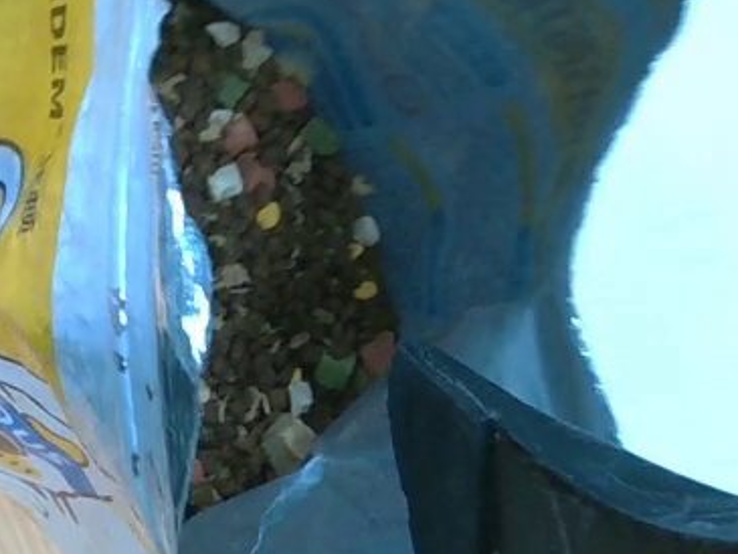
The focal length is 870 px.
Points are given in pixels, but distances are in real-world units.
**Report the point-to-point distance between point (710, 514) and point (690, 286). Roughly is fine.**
approx 46 centimeters

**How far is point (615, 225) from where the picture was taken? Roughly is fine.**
Close to 51 centimeters.

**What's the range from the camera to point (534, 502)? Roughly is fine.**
Roughly 9 centimeters from the viewpoint.

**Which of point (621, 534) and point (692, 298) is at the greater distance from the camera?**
Looks like point (692, 298).

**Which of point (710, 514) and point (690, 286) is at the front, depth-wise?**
That would be point (710, 514).

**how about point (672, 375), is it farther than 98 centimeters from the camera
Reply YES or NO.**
NO

